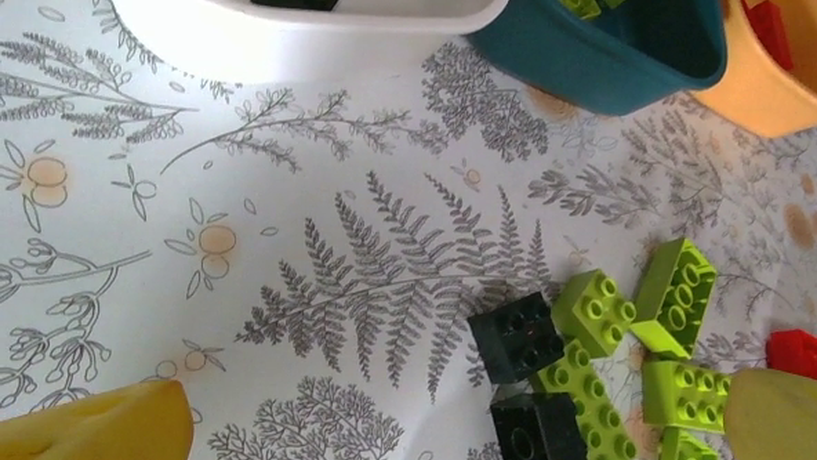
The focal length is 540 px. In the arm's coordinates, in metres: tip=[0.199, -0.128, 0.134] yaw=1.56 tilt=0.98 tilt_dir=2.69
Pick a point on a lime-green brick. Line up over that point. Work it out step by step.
Lime-green brick: at (572, 373)
Where the gripper would land: (273, 418)
Gap right in the image ≈ 0.135 m
Gap up in the image ≈ 0.018 m
Image right, in the arm's axes = (cos(yaw), sin(yaw)) = (cos(1.56), sin(1.56)) = (0.011, 1.000)
Image up, in the arm's axes = (-sin(yaw), cos(yaw)) = (-1.000, 0.011)
Move = gap right × image right + gap up × image up = 0.135 × (0.011, 1.000) + 0.018 × (-1.000, 0.011) = (-0.017, 0.135) m
Goal = tip + move = (0.199, -0.128) + (-0.017, 0.135) = (0.182, 0.007) m
Distance to move = √((-0.017)² + 0.135²) = 0.136 m
Already lined up (within 0.02 m)? 0.136 ≥ 0.02, so no
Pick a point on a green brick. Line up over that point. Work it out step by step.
Green brick: at (679, 276)
Where the gripper would land: (273, 418)
Gap right in the image ≈ 0.214 m
Gap up in the image ≈ 0.073 m
Image right, in the arm's axes = (cos(yaw), sin(yaw)) = (cos(1.56), sin(1.56)) = (0.011, 1.000)
Image up, in the arm's axes = (-sin(yaw), cos(yaw)) = (-1.000, 0.011)
Move = gap right × image right + gap up × image up = 0.214 × (0.011, 1.000) + 0.073 × (-1.000, 0.011) = (-0.071, 0.215) m
Goal = tip + move = (0.199, -0.128) + (-0.071, 0.215) = (0.128, 0.087) m
Distance to move = √((-0.071)² + 0.215²) = 0.226 m
Already lined up (within 0.02 m)? 0.226 ≥ 0.02, so no
